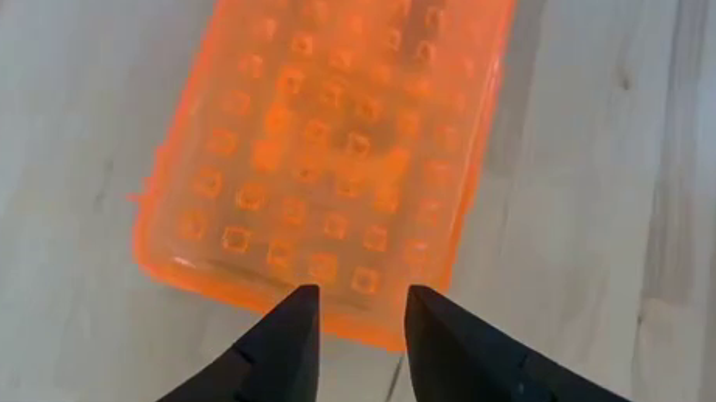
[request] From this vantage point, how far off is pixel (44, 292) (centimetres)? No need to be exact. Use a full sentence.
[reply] The estimated depth of pixel (44, 292) from the camera is 21 cm.
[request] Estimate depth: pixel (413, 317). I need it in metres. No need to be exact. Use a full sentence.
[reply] Pixel (413, 317) lies at roughly 0.10 m from the camera.
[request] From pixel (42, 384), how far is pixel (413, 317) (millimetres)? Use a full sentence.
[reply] The direct distance between pixel (42, 384) and pixel (413, 317) works out to 195 mm.
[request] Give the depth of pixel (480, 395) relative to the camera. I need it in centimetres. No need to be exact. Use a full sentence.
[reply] The depth of pixel (480, 395) is 7 cm.
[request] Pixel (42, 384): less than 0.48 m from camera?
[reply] Yes
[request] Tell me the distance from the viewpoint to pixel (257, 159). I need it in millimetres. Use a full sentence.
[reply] The camera is separated from pixel (257, 159) by 204 mm.
